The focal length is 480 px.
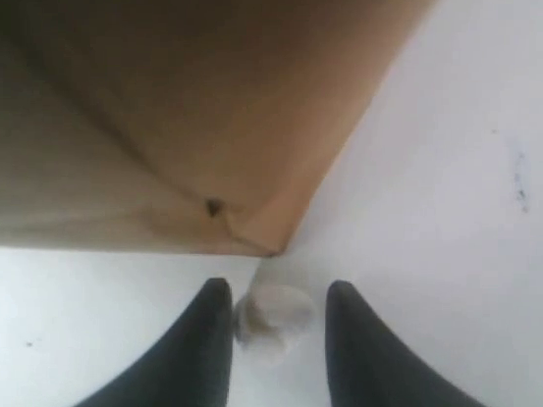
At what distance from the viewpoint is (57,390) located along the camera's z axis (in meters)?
0.135

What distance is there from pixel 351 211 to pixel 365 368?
60 mm

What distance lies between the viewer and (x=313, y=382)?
0.132m

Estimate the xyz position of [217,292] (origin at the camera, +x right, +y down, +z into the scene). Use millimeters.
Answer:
(-12, 20, 107)

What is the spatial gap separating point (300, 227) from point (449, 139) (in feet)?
0.157

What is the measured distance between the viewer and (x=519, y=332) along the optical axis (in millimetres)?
130

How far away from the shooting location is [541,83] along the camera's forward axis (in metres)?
0.134

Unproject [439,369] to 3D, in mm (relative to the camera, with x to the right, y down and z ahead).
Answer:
(45, 44, 131)

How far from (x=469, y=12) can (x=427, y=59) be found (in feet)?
0.059

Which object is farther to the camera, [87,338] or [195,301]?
[87,338]

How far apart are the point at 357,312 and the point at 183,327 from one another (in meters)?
0.035

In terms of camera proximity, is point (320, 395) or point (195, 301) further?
point (320, 395)

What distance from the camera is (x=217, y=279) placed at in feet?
0.378

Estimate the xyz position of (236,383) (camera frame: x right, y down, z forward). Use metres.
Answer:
(-0.009, 0.049, 0.133)

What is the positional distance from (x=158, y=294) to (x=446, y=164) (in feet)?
0.286

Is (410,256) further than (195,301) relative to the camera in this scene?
Yes

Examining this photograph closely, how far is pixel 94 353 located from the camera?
0.135m

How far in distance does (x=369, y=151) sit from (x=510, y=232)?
0.044 meters

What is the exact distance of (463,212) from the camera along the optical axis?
13.3 centimetres

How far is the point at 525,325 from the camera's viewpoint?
0.130m

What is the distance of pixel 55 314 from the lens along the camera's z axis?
0.447 feet
